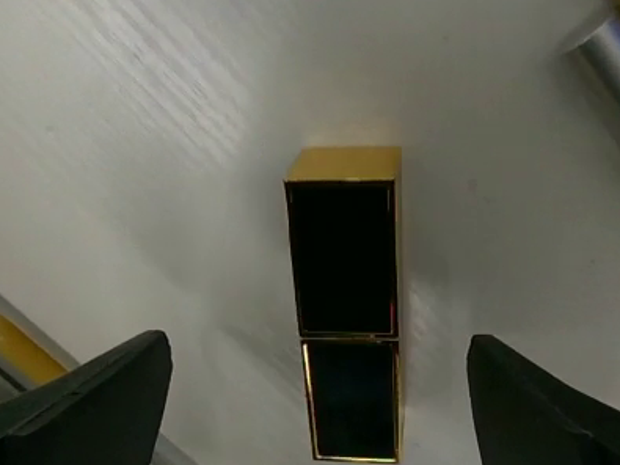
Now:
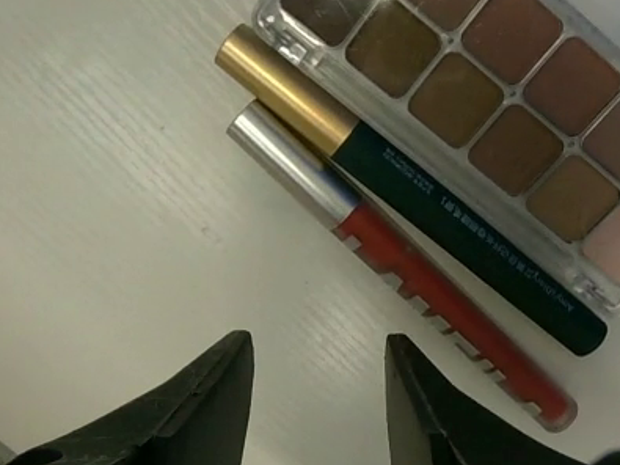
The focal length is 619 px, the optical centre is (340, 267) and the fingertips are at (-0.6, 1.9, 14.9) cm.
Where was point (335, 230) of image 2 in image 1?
out of view
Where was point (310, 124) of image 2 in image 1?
out of view
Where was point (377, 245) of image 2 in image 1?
out of view
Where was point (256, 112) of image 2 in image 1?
[617, 27]
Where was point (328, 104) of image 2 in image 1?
out of view
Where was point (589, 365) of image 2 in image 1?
out of view
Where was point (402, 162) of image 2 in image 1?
out of view
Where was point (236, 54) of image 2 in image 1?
out of view
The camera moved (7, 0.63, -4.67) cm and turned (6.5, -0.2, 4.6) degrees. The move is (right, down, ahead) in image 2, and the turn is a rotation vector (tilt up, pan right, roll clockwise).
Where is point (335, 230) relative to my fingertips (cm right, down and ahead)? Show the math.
Match in image 1: out of view, so can't triangulate
Depth by eye ≈ 17.1 cm
Right of the camera = (x - centre x) * depth / focal length = (335 - 340) * 17.1 / 619 = -0.1 cm
Down from the camera = (y - centre y) * depth / focal length = (230 - 267) * 17.1 / 619 = -1.0 cm
Offset = (right, down, depth) - fingertips = (-0.1, -1.0, 17.1) - (-0.6, 1.9, 14.9) = (0.5, -2.9, 2.2) cm
Between the fingers? no
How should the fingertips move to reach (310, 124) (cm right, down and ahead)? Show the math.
Match in image 1: out of view, so can't triangulate
Depth by eye ≈ 16.1 cm
Right of the camera = (x - centre x) * depth / focal length = (310 - 340) * 16.1 / 619 = -0.8 cm
Down from the camera = (y - centre y) * depth / focal length = (124 - 267) * 16.1 / 619 = -3.7 cm
Offset = (right, down, depth) - fingertips = (-0.8, -3.7, 16.1) - (-0.6, 1.9, 14.9) = (-0.2, -5.6, 1.2) cm
Between the fingers? no
